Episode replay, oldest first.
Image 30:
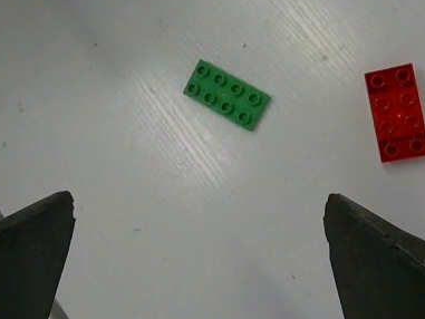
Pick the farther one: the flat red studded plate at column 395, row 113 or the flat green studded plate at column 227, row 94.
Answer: flat green studded plate
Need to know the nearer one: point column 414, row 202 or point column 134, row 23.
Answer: point column 414, row 202
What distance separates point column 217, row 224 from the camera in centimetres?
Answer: 35.7
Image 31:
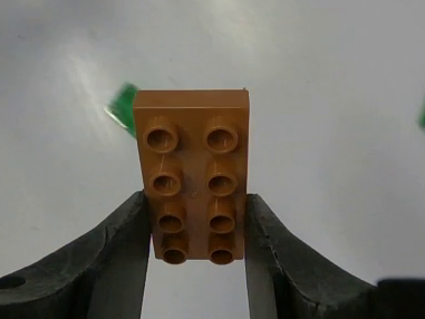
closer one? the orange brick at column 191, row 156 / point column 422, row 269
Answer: orange brick at column 191, row 156
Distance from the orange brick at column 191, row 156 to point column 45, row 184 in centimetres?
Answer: 30.0
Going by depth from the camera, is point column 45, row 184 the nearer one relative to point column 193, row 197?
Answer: No.
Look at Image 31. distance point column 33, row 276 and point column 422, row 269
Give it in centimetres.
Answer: 36.0
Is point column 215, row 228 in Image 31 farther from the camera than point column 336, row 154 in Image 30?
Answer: No.
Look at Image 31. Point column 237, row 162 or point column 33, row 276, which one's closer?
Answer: point column 33, row 276
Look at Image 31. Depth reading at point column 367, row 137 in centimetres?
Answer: 36.0
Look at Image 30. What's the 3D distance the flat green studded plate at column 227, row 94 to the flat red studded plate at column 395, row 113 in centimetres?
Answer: 12.4
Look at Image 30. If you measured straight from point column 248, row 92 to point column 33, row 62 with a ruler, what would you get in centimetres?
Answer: 21.4
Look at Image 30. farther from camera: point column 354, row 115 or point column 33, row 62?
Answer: point column 33, row 62
